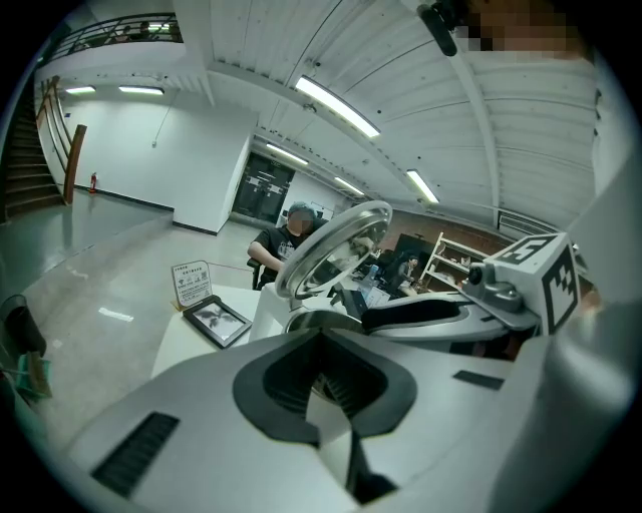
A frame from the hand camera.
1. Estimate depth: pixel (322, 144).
3.17 m.
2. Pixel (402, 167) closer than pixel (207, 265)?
Nope.
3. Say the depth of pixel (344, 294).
0.61 m.
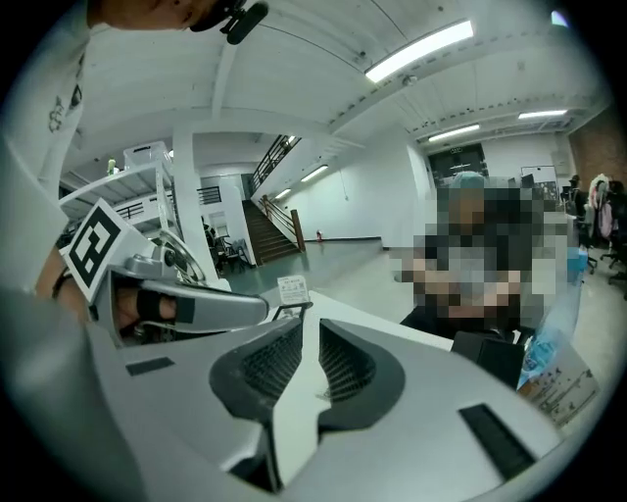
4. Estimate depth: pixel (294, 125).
2.01 m.
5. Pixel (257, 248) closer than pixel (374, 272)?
Nope.
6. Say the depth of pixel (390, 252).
3.35 m.
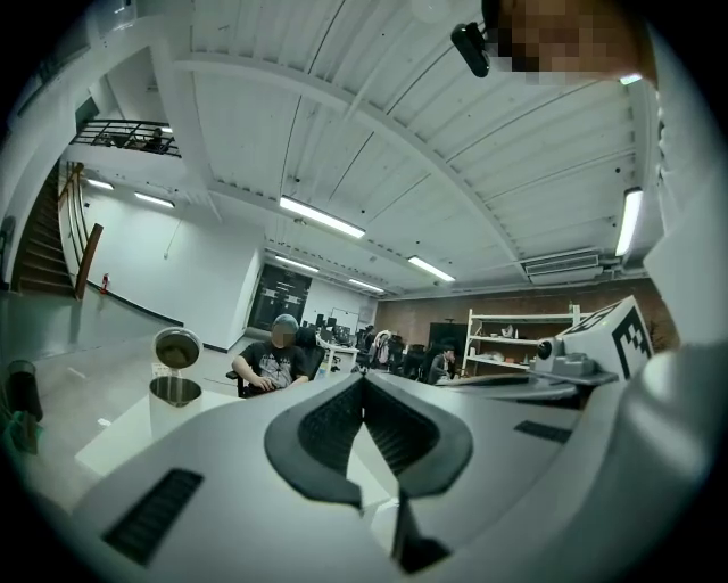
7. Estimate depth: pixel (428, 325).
4.67 m.
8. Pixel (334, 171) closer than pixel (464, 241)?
Yep.
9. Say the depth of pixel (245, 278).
3.29 m.
